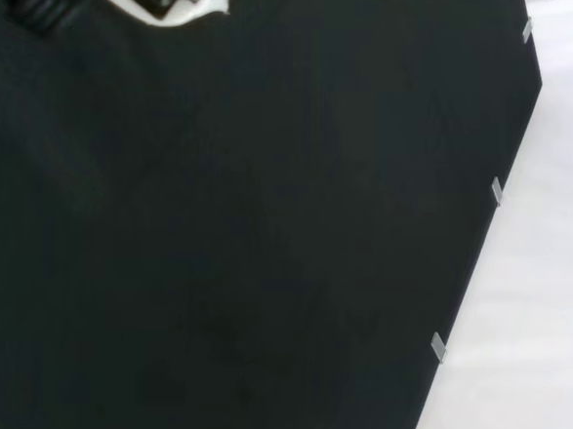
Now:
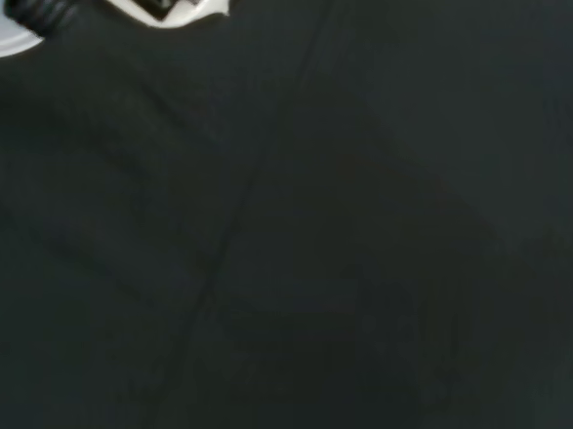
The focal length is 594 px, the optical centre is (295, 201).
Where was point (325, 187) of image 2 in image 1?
[249, 144]
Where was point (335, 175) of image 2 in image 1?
[261, 136]
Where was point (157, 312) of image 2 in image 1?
[60, 214]
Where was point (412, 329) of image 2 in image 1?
[280, 293]
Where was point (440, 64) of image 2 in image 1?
[382, 63]
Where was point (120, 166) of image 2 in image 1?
[66, 58]
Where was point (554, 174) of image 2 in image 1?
[436, 193]
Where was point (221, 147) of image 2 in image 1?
[168, 73]
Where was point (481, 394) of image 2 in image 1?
[316, 364]
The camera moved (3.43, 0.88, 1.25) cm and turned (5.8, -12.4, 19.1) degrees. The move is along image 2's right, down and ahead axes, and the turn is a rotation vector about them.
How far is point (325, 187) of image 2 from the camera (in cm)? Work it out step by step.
In image 1: (249, 144)
Lens distortion: small
Without the rotation = (249, 144) rotated by (-5.8, 12.4, -19.1) degrees = (370, 200)
Shift in x = 370 − 325 = 45 px
Pixels from centre = 370 − 295 = 75 px
Depth = (focal length × move right − pixels from centre × move ahead) / shift = (594 × 3.43 − 75 × 1.25) / 45 = (2037.42 − 93.75) / 45 = 1943.67 / 45 = 43.2 cm
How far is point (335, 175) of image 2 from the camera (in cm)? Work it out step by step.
In image 1: (261, 136)
Lens distortion: small
Without the rotation = (261, 136) rotated by (-5.8, 12.4, -19.1) degrees = (378, 189)
Shift in x = 378 − 335 = 43 px
Pixels from centre = 378 − 295 = 83 px
Depth = (focal length × move right − pixels from centre × move ahead) / shift = (594 × 3.43 − 83 × 1.25) / 43 = (2037.42 − 103.75) / 43 = 1933.67 / 43 = 45.0 cm
